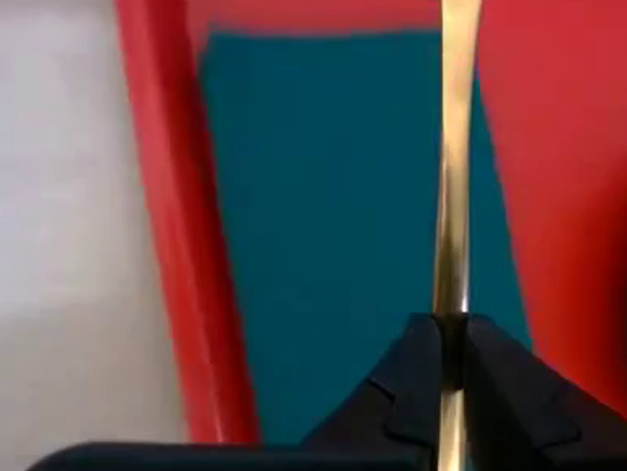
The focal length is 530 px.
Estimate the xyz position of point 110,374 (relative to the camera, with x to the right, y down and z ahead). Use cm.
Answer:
(-7.1, 5.0, 19.6)

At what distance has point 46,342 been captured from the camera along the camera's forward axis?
0.624ft

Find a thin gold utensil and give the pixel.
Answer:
(456, 143)

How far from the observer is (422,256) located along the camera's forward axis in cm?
22.5

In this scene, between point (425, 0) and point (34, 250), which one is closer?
point (34, 250)

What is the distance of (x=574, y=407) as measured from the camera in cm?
6.1

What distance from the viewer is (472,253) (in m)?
0.23

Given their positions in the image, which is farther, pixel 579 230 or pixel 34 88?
pixel 579 230

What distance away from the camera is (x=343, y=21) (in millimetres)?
221

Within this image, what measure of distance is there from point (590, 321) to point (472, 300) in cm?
7.9

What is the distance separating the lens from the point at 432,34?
0.752 feet

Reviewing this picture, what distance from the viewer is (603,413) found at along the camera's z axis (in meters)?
0.06

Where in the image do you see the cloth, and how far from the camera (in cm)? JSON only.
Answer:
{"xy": [328, 227], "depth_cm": 21.3}

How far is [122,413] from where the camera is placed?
7.73 inches

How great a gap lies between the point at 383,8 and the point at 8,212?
0.16 meters

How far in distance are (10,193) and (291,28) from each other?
118mm

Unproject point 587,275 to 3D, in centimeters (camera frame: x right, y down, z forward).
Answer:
(14.5, 2.1, 25.9)

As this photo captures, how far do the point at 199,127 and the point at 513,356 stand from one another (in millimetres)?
151

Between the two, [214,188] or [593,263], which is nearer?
[214,188]
